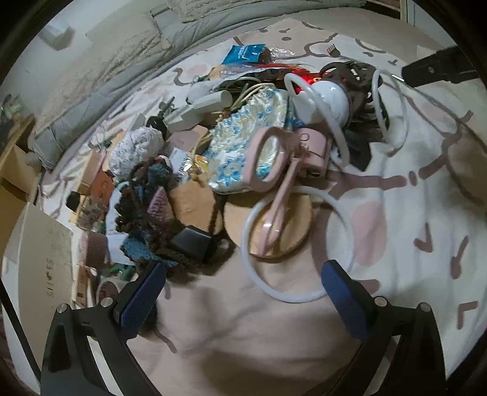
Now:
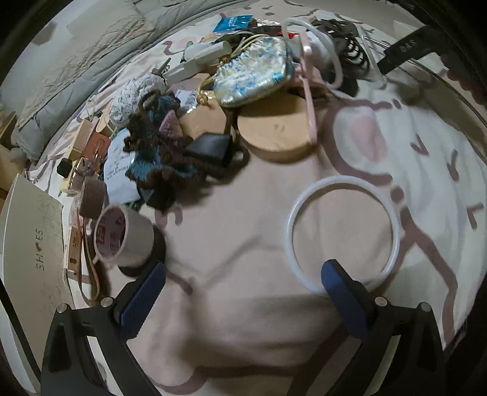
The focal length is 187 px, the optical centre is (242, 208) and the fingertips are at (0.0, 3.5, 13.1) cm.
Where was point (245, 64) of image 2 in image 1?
[243, 124]
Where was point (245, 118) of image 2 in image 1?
[233, 206]
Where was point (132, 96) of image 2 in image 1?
[129, 152]
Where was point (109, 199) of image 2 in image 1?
[110, 255]
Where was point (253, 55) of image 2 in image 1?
[253, 113]
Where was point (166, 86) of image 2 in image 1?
[165, 137]
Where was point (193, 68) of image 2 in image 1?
[192, 118]
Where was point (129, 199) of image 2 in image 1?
[127, 263]
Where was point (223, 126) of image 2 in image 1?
[210, 212]
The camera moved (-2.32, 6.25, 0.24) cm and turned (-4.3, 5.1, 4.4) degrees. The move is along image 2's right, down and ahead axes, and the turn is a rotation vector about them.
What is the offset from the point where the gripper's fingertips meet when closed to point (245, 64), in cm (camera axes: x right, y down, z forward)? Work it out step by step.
Match in image 1: (243, 124)
Lens distortion: too large to triangulate
Depth ≈ 15.4 cm
Right of the camera ≈ 0.4 cm
Down from the camera ≈ -15.0 cm
Offset = (right, down, depth) - fingertips = (0.4, -15.0, 15.4) - (0.0, 3.5, 13.1) = (0.4, -18.5, 2.3) cm
Would closing now pinch that exact spot? no
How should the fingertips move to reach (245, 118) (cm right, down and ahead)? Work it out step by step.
Match in image 1: (233, 206)
Lens distortion: too large to triangulate
Depth ≈ 14.2 cm
Right of the camera ≈ 0.3 cm
Down from the camera ≈ -7.4 cm
Offset = (right, down, depth) - fingertips = (0.3, -7.4, 14.2) - (0.0, 3.5, 13.1) = (0.3, -10.9, 1.1) cm
Would closing now pinch that exact spot? no
